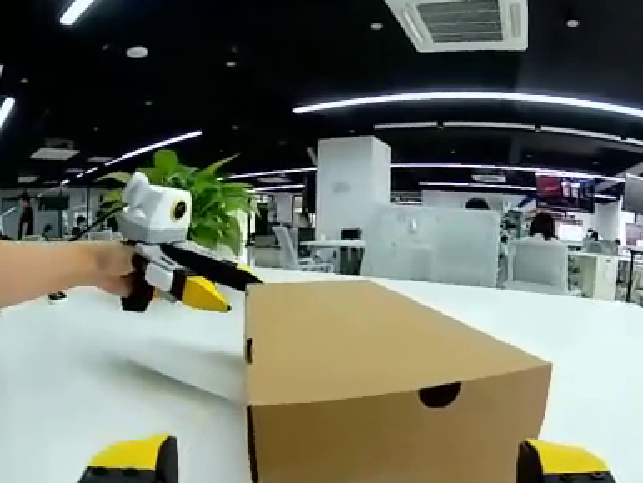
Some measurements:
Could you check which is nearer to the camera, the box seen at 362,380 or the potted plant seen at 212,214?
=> The box
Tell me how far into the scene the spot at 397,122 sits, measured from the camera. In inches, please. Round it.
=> 199 inches
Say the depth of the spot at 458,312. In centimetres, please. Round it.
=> 65 centimetres
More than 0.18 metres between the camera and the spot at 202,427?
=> Yes
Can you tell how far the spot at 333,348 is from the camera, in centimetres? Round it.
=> 18 centimetres
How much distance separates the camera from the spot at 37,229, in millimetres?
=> 4428 millimetres
